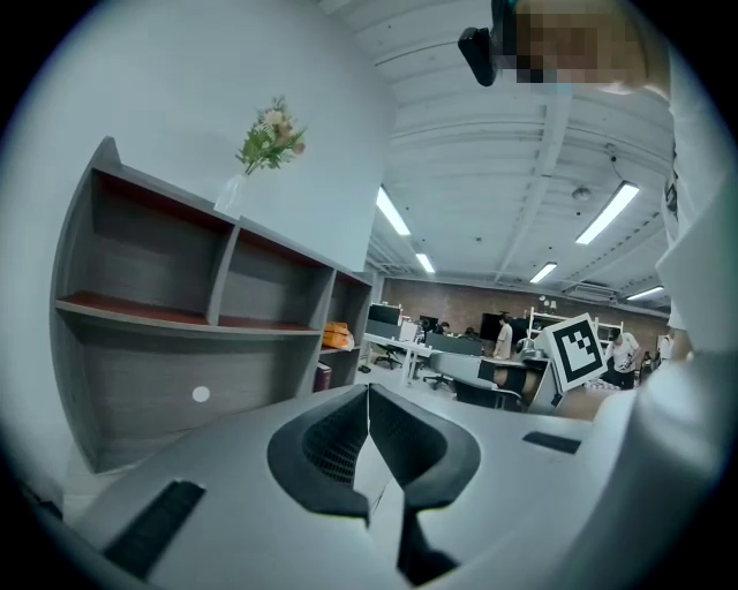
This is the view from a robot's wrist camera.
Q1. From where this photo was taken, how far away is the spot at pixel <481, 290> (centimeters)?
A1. Somewhere near 437cm.

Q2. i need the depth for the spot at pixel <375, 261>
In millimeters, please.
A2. 4645mm.

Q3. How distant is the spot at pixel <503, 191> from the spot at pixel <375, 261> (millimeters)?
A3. Looks like 3339mm.

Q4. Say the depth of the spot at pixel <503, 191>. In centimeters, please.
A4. That's 173cm.

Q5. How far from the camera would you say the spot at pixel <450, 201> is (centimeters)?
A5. About 224cm from the camera.

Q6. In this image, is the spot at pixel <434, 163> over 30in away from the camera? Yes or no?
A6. Yes

